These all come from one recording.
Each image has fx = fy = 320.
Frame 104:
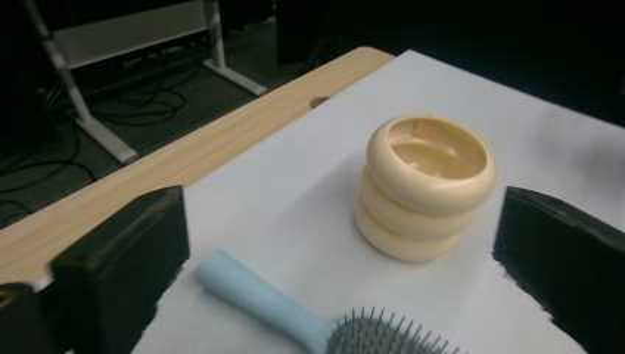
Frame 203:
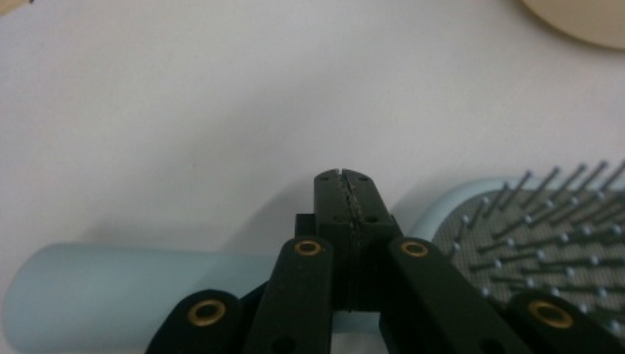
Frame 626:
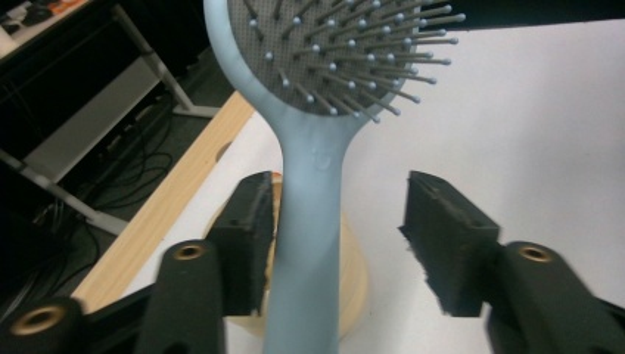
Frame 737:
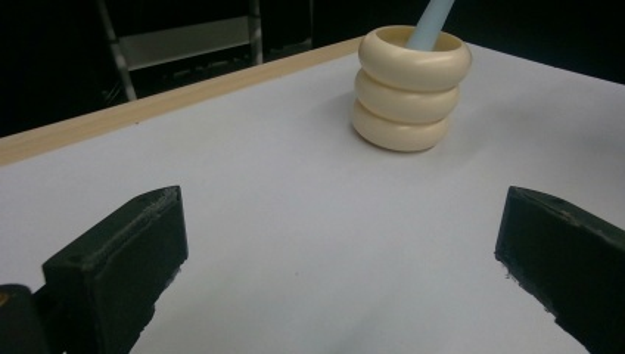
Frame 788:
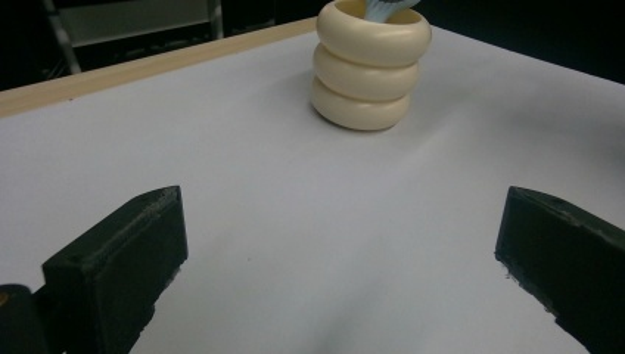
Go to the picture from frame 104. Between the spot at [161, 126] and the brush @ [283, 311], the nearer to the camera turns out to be the brush @ [283, 311].
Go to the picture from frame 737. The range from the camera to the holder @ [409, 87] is 27.7 cm.
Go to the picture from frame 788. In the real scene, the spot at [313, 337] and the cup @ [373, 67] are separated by 21.0 cm, point to point.
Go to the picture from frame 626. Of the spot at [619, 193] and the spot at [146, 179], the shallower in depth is the spot at [619, 193].
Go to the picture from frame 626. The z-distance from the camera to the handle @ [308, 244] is 10.5 cm.
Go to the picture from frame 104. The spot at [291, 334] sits 23.1 cm from the camera.
